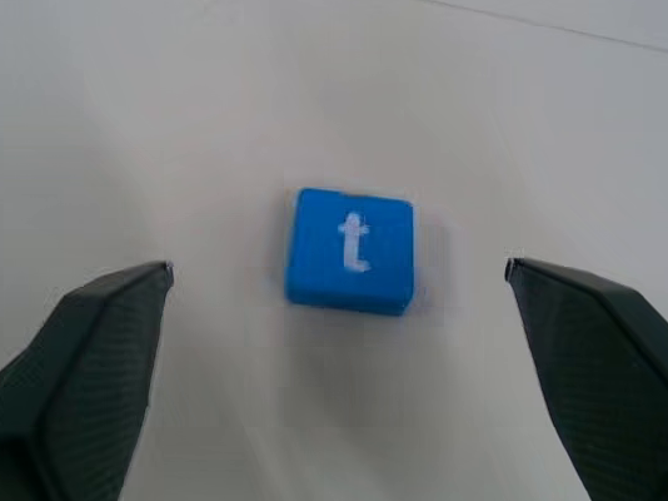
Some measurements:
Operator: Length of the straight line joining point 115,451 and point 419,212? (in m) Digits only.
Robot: 0.109
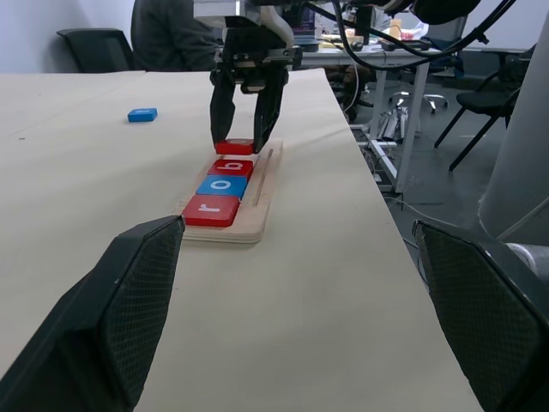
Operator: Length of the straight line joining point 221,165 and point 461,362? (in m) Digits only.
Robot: 0.214
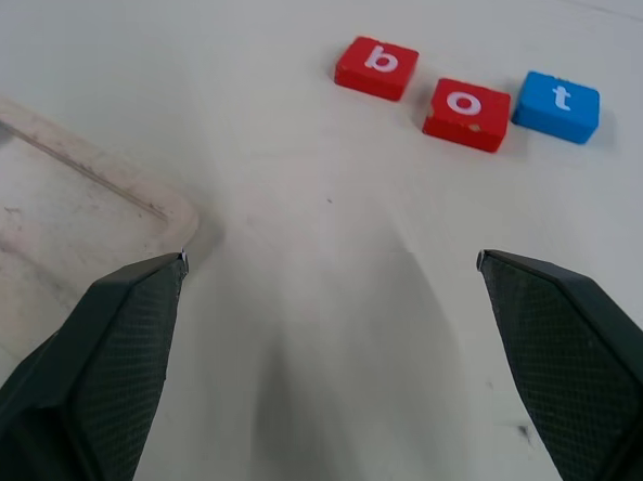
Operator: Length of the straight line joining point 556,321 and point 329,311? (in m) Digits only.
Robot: 0.066
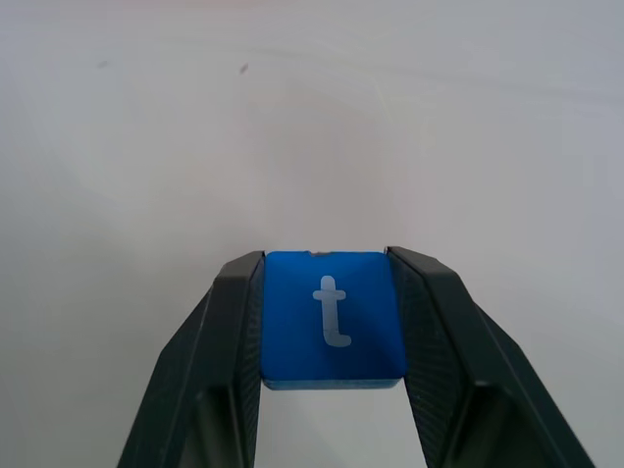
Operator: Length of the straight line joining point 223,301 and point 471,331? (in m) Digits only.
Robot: 0.043
